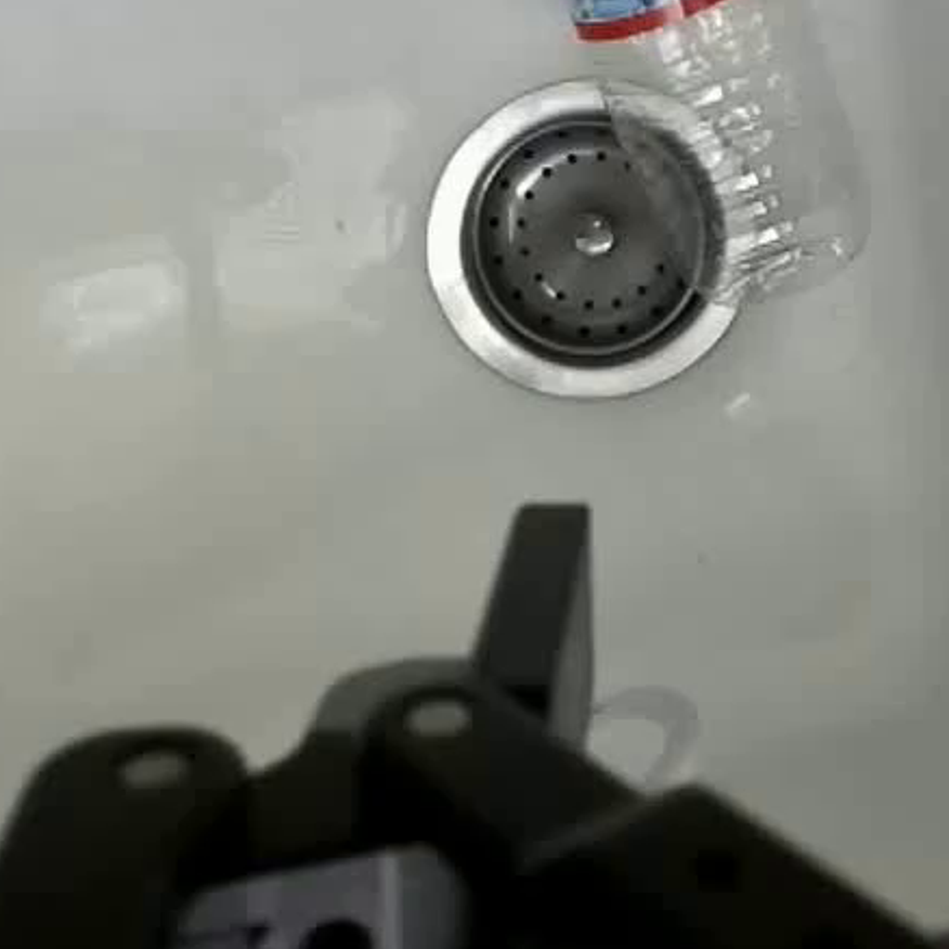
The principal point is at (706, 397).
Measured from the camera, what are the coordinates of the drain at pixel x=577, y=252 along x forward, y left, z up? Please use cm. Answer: (49.4, 4.1, 4.5)
